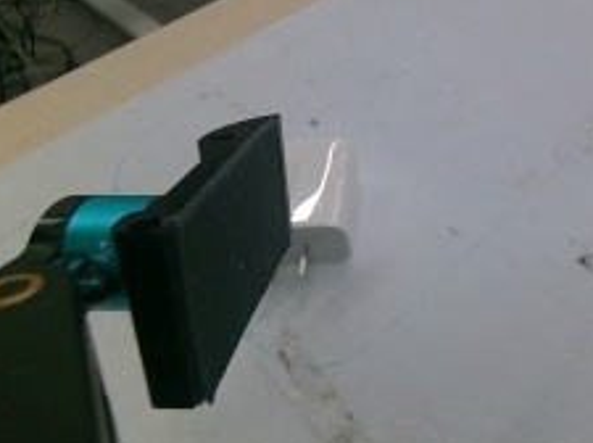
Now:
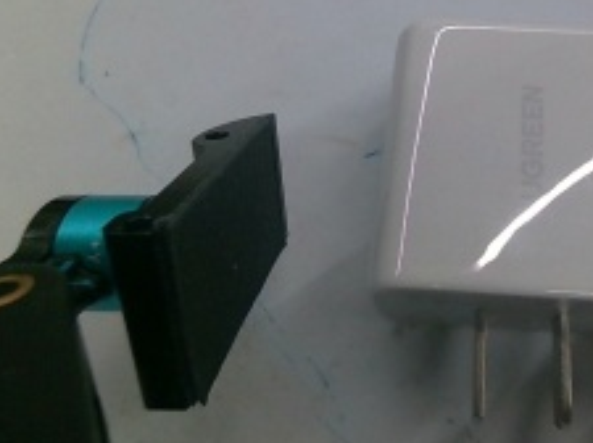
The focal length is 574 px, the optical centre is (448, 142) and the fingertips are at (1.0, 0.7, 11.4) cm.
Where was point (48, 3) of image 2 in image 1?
[98, 161]
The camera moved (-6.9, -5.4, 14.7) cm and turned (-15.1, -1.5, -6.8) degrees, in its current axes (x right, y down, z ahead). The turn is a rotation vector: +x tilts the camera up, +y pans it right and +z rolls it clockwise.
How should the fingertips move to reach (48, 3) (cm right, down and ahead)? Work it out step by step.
Match in image 1: (98, 161)
Lens distortion: small
With the camera's turn undone = (98, 161) rotated by (15.1, 1.5, 6.8) degrees = (116, -34)
Shift in x = 116 - 48 = 68 px
Pixels from centre = 116 - 448 = -332 px
Depth = (focal length × move right - pixels from centre × move ahead) / shift = (574 × (-6.9) - (-332) × 14.7) / 68 = (-3960.6 - (-4880.4)) / 68 = 919.8 / 68 = 13.5 cm
Right of the camera = (x - centre x) × depth / focal length = (48 - 448) × 13.5 / 574 = -9.4 cm
Down from the camera = (y - centre y) × depth / focal length = (3 - 142) × 13.5 / 574 = -3.3 cm
From the fingertips = (right, down, depth) - fingertips = (-9.4, -3.3, 13.5) - (1.0, 0.7, 11.4) = (-10.4, -4.0, 2.1) cm
Between the fingers? no
